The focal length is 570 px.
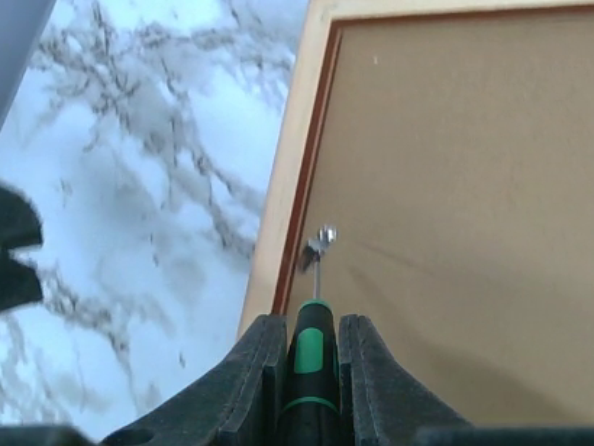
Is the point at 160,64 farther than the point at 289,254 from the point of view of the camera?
Yes

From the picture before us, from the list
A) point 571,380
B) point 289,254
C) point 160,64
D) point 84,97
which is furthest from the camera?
point 84,97

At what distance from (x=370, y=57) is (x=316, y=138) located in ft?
0.132

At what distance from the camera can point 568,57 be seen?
0.641 feet

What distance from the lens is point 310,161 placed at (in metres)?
0.240

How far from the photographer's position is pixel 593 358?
0.566 ft

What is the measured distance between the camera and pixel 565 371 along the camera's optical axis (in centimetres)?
17.6

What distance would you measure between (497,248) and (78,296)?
229 millimetres

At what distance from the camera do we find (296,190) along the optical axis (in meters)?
0.235

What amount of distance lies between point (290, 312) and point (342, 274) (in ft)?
0.092

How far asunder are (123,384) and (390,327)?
0.151 meters

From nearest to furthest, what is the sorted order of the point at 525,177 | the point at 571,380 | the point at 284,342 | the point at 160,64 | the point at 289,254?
the point at 284,342, the point at 571,380, the point at 525,177, the point at 289,254, the point at 160,64

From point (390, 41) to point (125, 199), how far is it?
0.542 ft

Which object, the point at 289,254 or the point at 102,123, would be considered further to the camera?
the point at 102,123

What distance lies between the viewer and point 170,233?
0.292 m

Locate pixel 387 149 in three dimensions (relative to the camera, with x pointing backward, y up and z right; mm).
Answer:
(-226, 29, 36)

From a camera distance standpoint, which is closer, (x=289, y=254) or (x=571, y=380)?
(x=571, y=380)

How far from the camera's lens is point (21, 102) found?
0.385 metres

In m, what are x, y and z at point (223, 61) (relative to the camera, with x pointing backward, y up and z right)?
(-0.297, 0.082, -0.037)

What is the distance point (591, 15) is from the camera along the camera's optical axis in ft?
0.634

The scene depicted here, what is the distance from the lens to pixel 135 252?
303 millimetres

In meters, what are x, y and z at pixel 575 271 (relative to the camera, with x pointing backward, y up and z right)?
(-0.180, -0.016, 0.092)

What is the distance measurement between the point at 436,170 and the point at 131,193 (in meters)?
0.173
